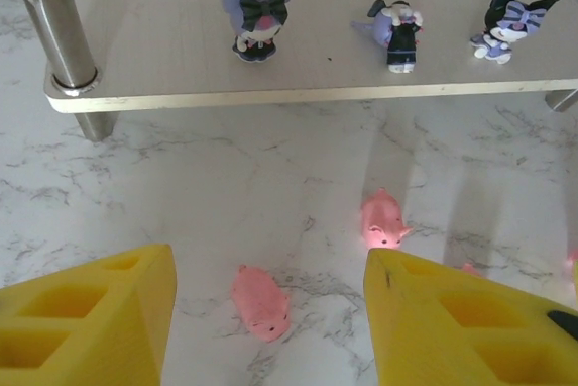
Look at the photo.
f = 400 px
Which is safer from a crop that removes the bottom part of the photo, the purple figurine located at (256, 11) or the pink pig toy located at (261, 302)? the purple figurine
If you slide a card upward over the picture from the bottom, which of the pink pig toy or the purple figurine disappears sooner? the pink pig toy
